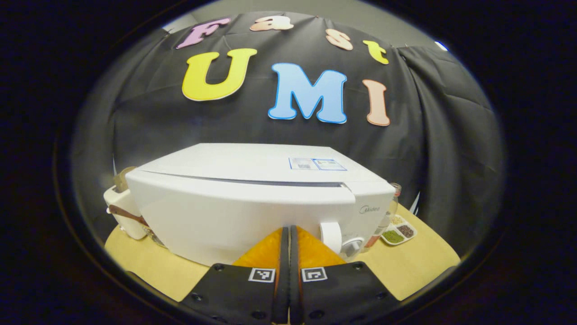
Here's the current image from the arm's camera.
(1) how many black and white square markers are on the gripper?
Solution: There are two, one on each finger.
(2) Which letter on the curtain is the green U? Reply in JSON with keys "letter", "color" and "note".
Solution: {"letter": "U", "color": "yellow", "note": "The U is yellow, not green; it's the first letter of the lower row."}
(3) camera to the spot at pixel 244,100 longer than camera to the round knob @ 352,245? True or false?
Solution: true
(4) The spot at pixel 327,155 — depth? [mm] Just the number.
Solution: 320
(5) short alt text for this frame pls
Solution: Fisheye gripper view of a white Midea appliance
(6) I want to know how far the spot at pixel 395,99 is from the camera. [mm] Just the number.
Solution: 628
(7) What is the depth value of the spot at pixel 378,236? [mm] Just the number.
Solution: 282
